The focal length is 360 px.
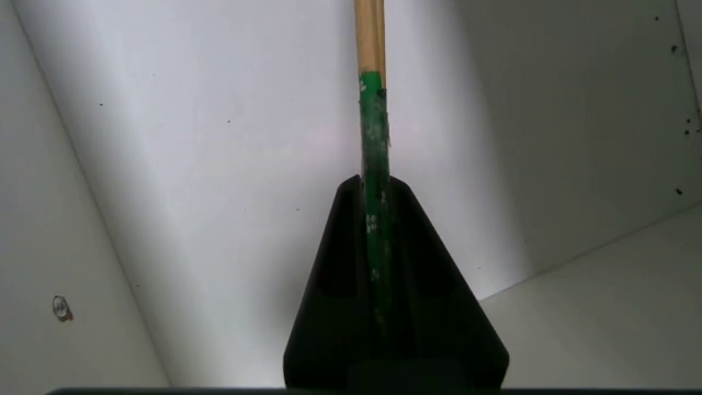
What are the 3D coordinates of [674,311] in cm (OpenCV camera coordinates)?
(15.4, 5.3, 16.6)

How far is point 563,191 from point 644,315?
0.09 m

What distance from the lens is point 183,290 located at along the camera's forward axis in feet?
0.67

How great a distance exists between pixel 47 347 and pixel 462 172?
8.57 inches

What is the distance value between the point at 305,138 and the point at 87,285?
0.424 feet

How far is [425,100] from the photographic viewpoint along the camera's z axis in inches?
8.61

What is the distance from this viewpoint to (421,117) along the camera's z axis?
21.9 cm

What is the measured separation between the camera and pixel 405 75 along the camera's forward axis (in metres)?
0.22

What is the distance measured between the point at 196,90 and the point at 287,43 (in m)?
0.06

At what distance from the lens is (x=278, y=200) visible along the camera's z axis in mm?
208

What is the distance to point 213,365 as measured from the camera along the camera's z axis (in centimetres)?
20.9

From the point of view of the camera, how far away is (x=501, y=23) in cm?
22.3

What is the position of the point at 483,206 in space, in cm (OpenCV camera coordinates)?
(8.7, 0.5, 22.8)

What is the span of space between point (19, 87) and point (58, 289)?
9.6 centimetres

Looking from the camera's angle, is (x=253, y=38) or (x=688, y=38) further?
(x=688, y=38)

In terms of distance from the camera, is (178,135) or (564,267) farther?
(564,267)

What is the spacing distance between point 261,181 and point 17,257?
0.11m

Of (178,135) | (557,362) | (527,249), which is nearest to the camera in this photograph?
(557,362)

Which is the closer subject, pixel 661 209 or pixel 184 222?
pixel 184 222

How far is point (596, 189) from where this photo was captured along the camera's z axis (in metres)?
0.24

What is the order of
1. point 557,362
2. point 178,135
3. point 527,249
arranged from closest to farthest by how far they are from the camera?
point 557,362 → point 178,135 → point 527,249

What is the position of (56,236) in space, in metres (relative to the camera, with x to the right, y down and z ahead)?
(-0.127, 0.016, 0.154)

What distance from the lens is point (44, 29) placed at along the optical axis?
0.18 m
